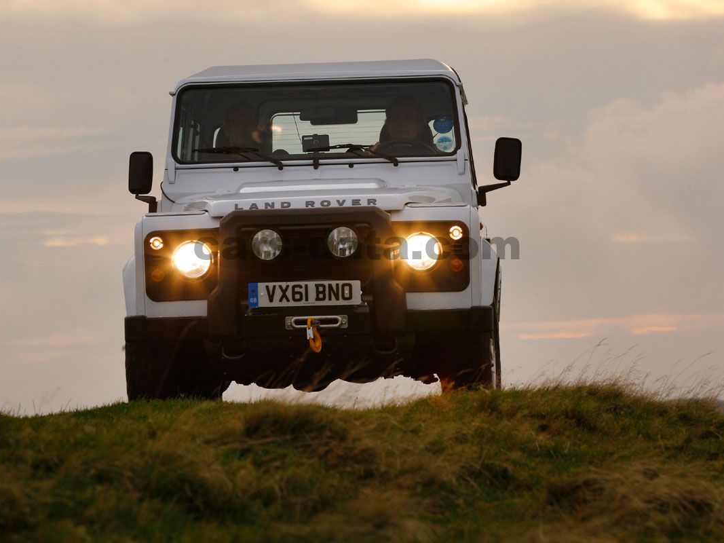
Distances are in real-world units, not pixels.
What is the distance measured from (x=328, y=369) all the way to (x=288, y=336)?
2.41 ft

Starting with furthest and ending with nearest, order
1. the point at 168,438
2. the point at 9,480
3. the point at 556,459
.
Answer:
the point at 556,459 > the point at 168,438 > the point at 9,480

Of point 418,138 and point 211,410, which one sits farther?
point 418,138

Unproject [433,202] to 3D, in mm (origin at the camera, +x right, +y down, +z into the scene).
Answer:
(519, -497, 16126)

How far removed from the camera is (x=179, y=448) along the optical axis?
10.3 meters

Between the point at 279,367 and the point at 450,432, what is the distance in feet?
12.6

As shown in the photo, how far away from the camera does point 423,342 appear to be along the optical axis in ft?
53.3

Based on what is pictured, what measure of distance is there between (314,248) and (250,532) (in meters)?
6.55

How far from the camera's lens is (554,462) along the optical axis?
41.7 feet

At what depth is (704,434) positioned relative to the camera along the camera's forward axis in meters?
16.1

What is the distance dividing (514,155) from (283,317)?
12.7 feet

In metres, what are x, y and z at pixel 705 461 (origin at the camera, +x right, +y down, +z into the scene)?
(2.10, 1.16, 13.66)

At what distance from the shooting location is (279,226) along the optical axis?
14.9 meters

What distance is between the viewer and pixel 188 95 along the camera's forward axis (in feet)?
60.4

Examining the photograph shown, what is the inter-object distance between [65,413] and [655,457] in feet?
15.1

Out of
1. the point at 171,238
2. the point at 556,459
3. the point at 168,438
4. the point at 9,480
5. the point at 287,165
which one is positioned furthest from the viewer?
the point at 287,165

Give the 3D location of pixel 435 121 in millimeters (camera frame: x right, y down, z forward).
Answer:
(600, -1225, 18282)

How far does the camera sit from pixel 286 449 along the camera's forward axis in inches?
434

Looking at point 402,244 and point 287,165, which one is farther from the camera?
point 287,165

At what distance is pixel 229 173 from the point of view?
1790cm

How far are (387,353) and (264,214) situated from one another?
132 centimetres

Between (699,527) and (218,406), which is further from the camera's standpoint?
(218,406)

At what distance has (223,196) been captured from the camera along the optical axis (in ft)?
55.1
